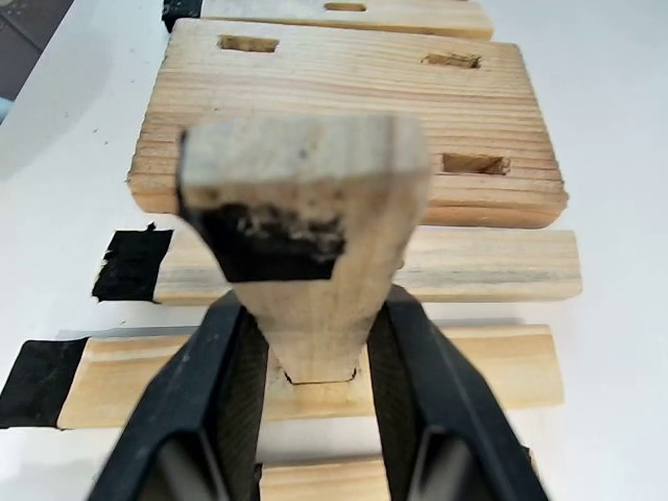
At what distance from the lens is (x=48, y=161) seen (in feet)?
0.598

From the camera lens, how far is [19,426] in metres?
0.124

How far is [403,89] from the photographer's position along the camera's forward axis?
0.499 ft

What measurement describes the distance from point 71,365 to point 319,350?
0.117 m

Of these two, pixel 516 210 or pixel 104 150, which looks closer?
pixel 516 210

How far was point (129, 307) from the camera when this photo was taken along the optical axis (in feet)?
0.489

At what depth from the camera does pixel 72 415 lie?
123 millimetres

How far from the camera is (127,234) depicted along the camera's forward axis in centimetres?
15.7

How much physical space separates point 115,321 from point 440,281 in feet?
0.481

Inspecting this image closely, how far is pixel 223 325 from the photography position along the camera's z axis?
0.216 feet

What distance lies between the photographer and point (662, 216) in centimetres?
17.4

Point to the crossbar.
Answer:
(303, 208)

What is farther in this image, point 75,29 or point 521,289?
point 75,29

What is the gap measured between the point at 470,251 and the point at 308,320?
0.097 meters

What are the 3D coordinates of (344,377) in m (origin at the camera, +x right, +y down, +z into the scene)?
(0.006, 0.039, 0.114)

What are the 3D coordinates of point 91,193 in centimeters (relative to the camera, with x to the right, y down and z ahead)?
(-13.0, -4.1, 17.3)

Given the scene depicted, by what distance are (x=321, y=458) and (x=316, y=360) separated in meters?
0.050

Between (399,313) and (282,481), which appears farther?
(282,481)

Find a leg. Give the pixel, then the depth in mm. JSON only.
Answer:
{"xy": [511, 367], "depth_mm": 133}
